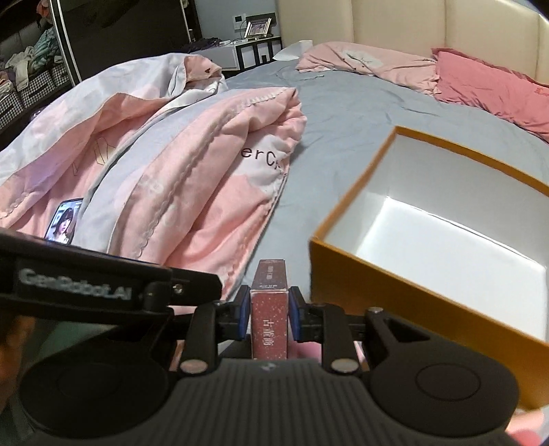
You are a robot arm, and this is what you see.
- What's the z-distance of the point at column 435, row 329 from the camera in centimetres? No need to be exact. Return JSON.
- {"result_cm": 14}
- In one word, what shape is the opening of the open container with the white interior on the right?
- Rectangular
- Distance from camera: which is greater, the point at column 185, row 128 or the slim dark-red carton at pixel column 269, row 308? Return JSON.
- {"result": "point at column 185, row 128"}
- Guess how far the point at column 186, row 111 is from the lens. [centimetres] No need to be exact. Return JSON.
- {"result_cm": 29}
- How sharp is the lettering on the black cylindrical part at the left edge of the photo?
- Blurry and out of focus
- Taking 76 cm as the threshold, is the grey bedsheet at pixel column 343, row 113 beyond it from the camera? Return JSON.
- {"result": false}
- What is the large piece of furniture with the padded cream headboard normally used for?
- It is normally used for sleeping or resting on.
